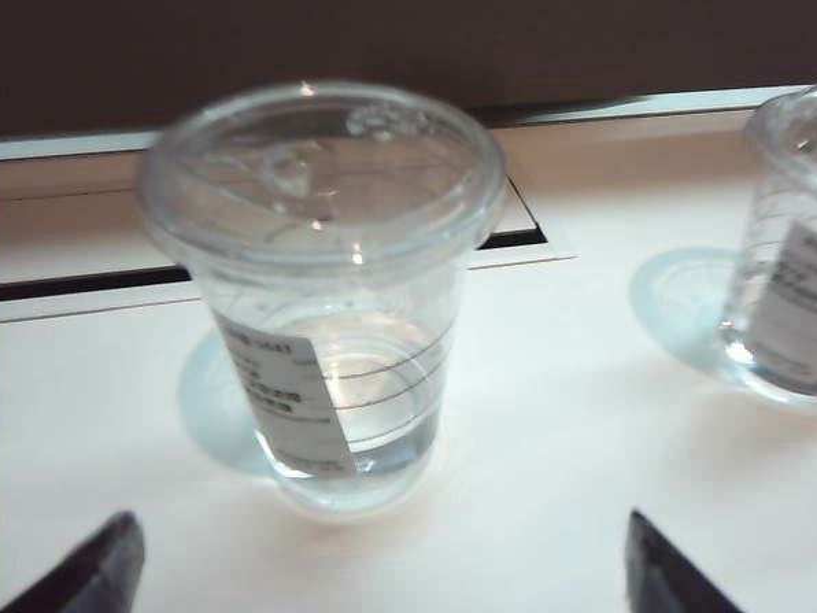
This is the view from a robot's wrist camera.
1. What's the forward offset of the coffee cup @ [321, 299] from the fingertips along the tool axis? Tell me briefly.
Approx. 2.3 inches.
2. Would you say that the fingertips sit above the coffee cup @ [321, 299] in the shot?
No.
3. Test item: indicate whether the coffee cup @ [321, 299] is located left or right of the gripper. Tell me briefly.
Left, judging by the image.
